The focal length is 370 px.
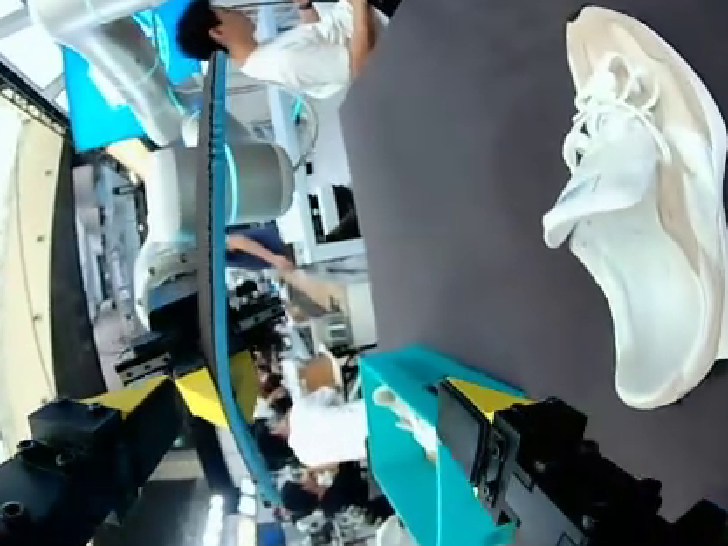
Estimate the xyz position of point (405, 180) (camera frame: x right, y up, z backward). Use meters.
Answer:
(0.085, 0.179, -0.707)

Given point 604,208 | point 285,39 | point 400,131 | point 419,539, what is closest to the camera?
point 604,208

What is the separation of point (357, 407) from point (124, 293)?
537.8 cm

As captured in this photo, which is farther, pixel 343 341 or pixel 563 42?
pixel 343 341

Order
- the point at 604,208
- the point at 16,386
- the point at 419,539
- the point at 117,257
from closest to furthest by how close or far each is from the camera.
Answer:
the point at 604,208, the point at 419,539, the point at 16,386, the point at 117,257

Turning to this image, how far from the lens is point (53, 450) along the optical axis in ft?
0.158

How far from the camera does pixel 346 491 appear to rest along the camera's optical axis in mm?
1792

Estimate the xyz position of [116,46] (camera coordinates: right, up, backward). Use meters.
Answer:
(-0.320, 0.302, -0.339)

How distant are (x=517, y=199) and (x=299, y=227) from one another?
1738 mm

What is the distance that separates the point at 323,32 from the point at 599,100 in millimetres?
1149

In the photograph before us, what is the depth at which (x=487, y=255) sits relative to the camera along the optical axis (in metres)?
0.503

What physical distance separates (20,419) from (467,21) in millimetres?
6690

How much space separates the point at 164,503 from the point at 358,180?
23.568ft

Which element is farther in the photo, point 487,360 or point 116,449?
point 487,360

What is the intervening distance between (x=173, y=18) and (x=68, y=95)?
0.589m

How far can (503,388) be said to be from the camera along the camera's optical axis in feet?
1.620

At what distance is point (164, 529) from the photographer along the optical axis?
499.3 cm

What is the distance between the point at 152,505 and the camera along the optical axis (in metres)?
5.056

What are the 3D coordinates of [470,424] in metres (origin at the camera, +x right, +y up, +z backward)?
(0.028, -0.039, -0.087)

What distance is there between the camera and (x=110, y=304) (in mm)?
5208

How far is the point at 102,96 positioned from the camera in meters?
1.163

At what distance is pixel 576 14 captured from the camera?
24.2 cm

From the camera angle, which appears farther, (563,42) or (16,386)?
(16,386)
